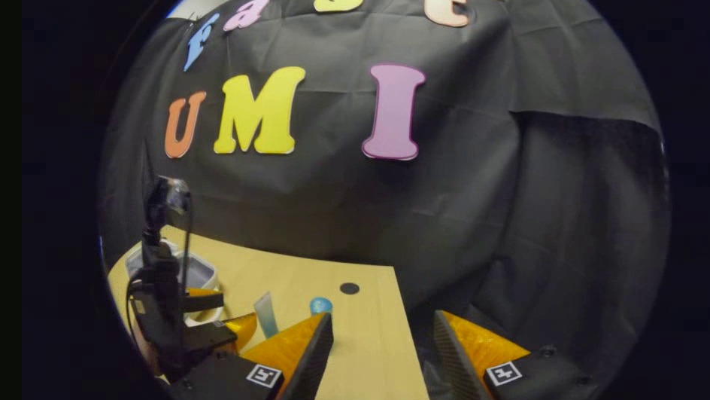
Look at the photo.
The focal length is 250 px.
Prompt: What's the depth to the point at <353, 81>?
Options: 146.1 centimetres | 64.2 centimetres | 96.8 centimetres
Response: 64.2 centimetres

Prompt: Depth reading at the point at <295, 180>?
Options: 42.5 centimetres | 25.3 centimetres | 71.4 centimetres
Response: 71.4 centimetres

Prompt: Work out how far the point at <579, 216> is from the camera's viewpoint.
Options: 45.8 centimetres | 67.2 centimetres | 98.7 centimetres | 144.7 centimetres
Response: 45.8 centimetres

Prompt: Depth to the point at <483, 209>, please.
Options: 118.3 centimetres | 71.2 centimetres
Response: 71.2 centimetres

